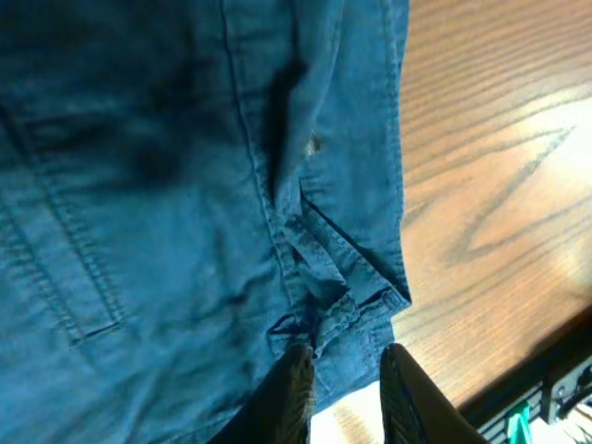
Q: Please tell me if, in the camera image, the end effector must shift up or down to be aimed at the denim at column 176, row 167. Use a full sentence.
A: Seen from the hand camera, aiming at the denim at column 176, row 167 calls for a shift up.
Q: If the end effector travels 0.033 m straight along where it's pointed, does it stop short of the denim at column 176, row 167? (Y/N)
A: Y
Q: Give me the side offset to the denim at column 176, row 167, measured from the fingertips. (Unit: m) Use a full sentence.
A: The arm's lateral step to align the jaws with the denim at column 176, row 167 is 0.060 m to the left.
